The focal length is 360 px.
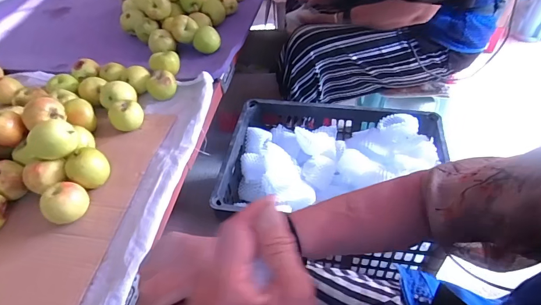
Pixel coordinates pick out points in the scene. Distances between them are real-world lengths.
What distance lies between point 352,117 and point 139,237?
0.587 meters

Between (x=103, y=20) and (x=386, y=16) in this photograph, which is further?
(x=103, y=20)

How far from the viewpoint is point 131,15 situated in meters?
0.893

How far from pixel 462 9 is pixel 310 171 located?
0.512 metres

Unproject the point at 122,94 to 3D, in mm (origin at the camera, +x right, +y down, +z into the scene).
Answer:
(-296, -116, 713)

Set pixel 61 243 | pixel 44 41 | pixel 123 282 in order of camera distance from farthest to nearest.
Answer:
1. pixel 44 41
2. pixel 61 243
3. pixel 123 282

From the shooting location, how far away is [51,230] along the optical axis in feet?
1.789

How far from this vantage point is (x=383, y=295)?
0.427 meters

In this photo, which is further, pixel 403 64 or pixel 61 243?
pixel 403 64

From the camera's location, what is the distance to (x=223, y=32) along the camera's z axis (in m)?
0.880

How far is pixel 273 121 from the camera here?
0.953 m

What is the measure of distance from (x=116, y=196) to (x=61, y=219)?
8.3cm

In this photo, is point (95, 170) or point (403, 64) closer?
point (95, 170)

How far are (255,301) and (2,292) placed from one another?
46.4cm

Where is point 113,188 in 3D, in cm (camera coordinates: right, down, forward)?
(-25.9, 5.9, 58.6)

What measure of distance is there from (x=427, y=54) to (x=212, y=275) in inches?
33.85

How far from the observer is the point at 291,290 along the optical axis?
218 millimetres

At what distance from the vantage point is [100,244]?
52.8 cm

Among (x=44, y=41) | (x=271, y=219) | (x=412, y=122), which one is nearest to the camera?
(x=271, y=219)

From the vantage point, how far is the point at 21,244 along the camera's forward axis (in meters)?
0.533

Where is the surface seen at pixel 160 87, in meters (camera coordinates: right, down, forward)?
(-0.227, -0.135, 0.733)

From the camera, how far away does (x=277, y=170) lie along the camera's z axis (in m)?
0.778

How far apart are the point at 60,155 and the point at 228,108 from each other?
673mm
